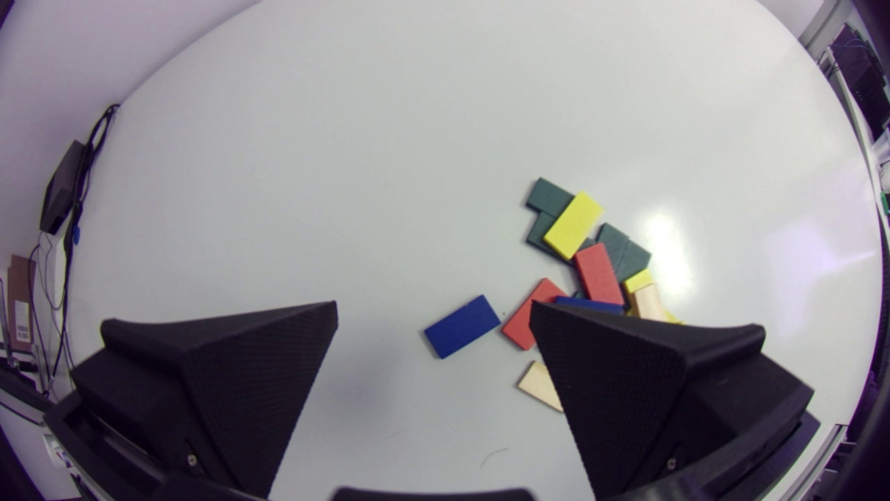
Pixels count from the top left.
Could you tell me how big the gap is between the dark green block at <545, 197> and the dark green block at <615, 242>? Roughly 2.7 cm.
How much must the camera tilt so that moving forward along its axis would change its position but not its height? Roughly 79 deg.
